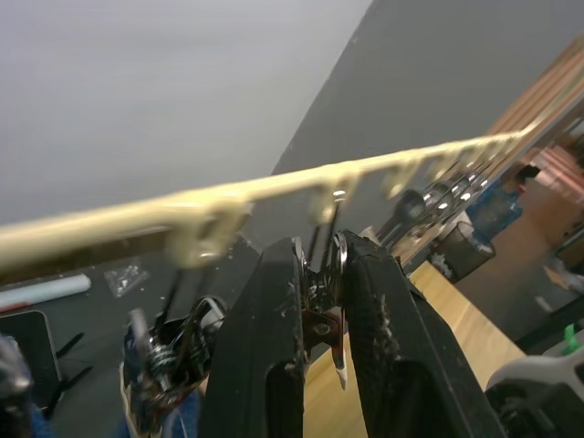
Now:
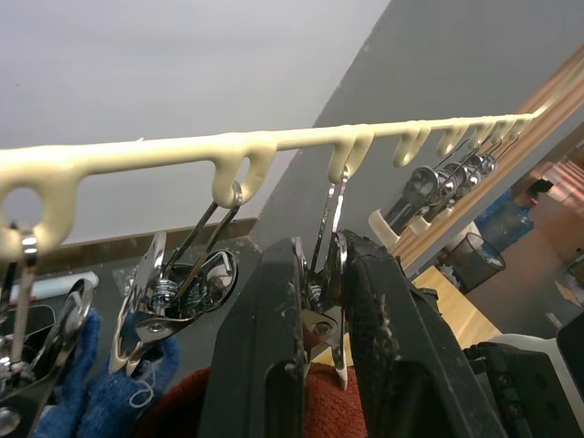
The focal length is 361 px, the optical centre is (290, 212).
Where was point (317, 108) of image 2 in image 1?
[304, 103]
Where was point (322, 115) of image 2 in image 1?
[309, 112]
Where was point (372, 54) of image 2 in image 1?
[361, 46]
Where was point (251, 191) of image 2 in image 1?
moved
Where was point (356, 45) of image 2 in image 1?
[344, 37]
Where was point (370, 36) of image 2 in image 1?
[359, 29]
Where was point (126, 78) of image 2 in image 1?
[110, 78]
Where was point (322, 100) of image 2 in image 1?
[312, 94]
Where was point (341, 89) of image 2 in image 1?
[331, 83]
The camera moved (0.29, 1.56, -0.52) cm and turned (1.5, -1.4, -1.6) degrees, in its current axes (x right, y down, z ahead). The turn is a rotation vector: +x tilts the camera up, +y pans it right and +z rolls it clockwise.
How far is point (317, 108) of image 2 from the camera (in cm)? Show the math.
In image 1: (304, 103)
Lens distortion: small
With the camera's turn undone = (304, 103) rotated by (-1.5, 1.4, 1.6) degrees = (316, 114)
Shift in y = 114 − 108 = 6 px, too small to triangulate
Estimated depth ≈ 101.0 cm
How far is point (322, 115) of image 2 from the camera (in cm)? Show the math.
In image 1: (309, 112)
Lens distortion: small
With the camera's turn undone = (309, 112) rotated by (-1.5, 1.4, 1.6) degrees = (320, 123)
Shift in y = 123 − 115 = 8 px, too small to triangulate
Estimated depth ≈ 102.6 cm
